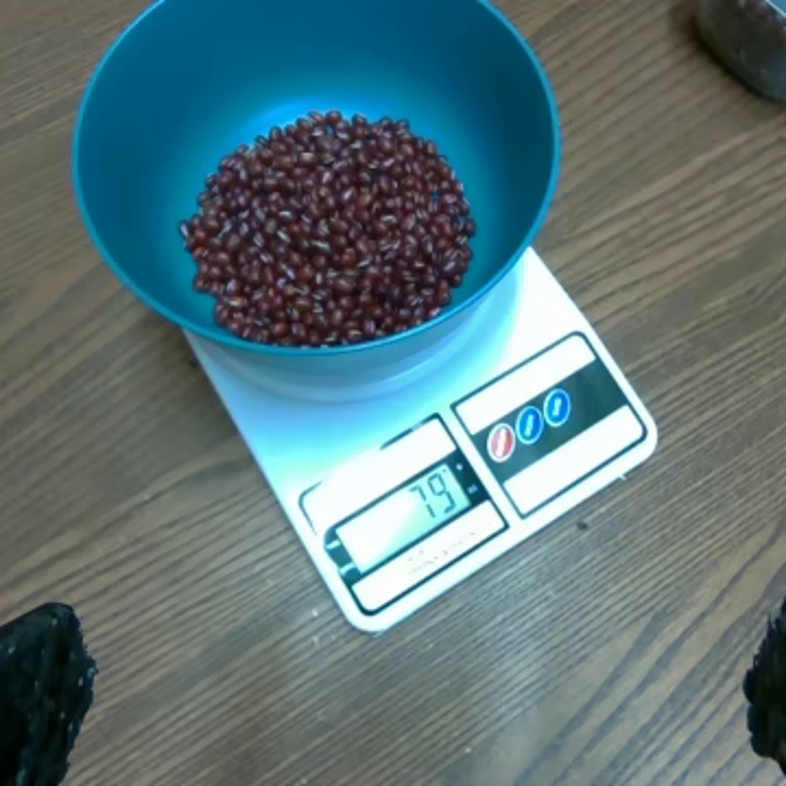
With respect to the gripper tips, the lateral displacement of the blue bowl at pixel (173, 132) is 10.6cm to the left.
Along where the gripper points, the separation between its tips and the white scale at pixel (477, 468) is 18.1cm.
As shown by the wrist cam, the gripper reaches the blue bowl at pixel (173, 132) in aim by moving up.
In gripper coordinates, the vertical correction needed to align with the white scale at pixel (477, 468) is 8.5cm down.
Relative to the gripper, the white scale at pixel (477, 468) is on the right.
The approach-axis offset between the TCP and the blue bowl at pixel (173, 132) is 23.3cm.
